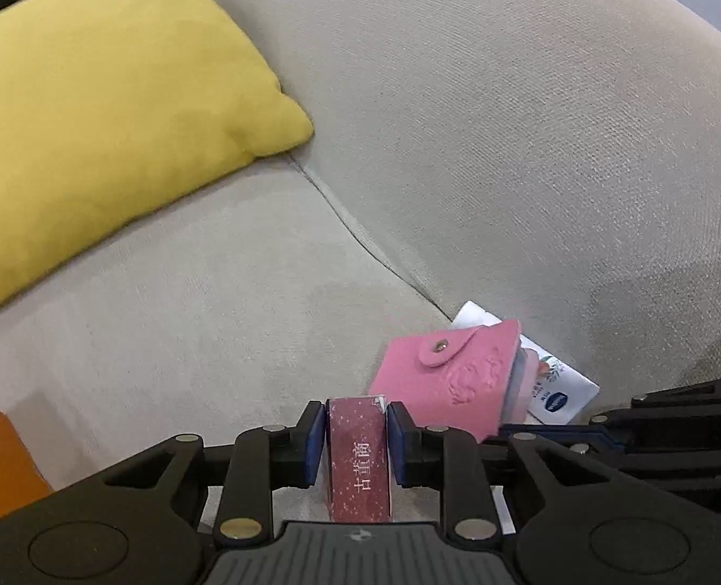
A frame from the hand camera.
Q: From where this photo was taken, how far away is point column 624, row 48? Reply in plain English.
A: Approximately 6.2 inches.
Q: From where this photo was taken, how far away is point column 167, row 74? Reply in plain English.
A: Approximately 11.1 inches.
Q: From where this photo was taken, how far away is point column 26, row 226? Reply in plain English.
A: Approximately 9.2 inches.
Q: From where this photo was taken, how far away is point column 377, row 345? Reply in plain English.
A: Approximately 10.8 inches.
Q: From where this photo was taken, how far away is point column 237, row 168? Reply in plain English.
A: Approximately 13.9 inches.
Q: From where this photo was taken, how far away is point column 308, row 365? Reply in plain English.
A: Approximately 10.0 inches.
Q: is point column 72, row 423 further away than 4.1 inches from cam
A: Yes
